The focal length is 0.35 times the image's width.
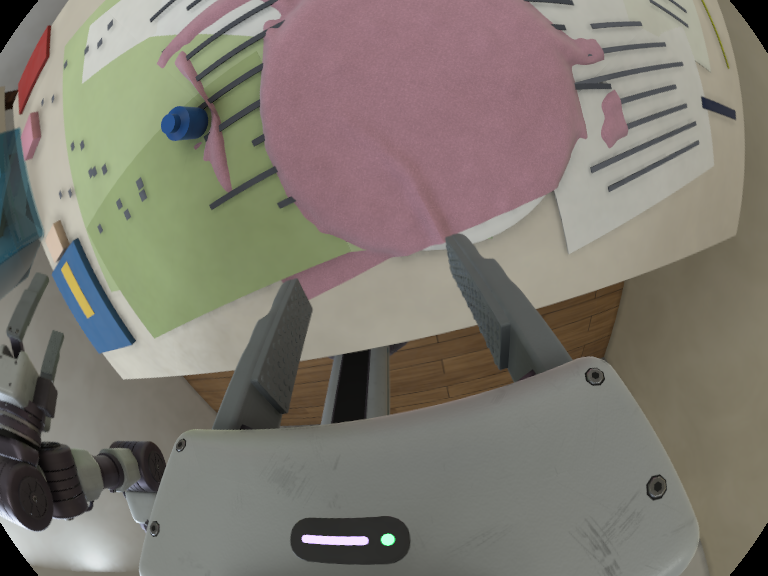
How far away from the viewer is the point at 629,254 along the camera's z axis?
1.069 ft

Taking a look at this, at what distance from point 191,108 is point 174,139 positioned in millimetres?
41

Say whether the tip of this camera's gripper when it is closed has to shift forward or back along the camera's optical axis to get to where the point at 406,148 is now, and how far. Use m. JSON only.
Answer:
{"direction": "forward", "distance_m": 0.110}

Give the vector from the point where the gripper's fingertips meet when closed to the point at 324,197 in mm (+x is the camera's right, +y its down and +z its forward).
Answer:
(-60, -90, 136)

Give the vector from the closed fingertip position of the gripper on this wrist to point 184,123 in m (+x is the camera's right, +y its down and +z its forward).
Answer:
(-0.215, -0.173, 0.057)

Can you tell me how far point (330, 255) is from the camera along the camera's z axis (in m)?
0.33

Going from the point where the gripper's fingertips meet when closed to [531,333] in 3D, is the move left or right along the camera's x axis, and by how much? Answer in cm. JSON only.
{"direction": "right", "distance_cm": 4.6}

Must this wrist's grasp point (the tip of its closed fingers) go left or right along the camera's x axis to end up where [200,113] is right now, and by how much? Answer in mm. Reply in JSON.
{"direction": "left", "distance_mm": 211}

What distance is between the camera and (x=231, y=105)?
232 mm

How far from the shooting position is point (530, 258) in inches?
13.27

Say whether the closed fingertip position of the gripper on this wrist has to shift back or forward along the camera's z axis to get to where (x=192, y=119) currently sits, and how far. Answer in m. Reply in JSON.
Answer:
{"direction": "forward", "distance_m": 0.063}

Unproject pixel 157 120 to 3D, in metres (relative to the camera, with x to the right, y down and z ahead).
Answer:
(-0.309, -0.228, 0.226)

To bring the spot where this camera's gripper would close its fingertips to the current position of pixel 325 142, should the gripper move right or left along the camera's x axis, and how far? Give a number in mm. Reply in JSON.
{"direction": "left", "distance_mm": 56}

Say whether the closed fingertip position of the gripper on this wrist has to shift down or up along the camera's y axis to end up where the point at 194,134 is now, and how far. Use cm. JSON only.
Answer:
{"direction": "up", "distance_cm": 17.3}

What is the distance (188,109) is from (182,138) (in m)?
0.04

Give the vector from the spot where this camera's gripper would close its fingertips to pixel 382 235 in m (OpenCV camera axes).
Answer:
(0.004, -0.051, 0.160)

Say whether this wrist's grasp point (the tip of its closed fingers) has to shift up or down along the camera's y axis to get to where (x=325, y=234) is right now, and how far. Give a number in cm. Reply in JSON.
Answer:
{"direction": "up", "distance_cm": 5.6}

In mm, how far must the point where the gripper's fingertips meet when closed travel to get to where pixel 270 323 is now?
62

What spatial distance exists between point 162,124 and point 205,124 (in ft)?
0.19

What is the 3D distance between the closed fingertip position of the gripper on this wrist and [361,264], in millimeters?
201
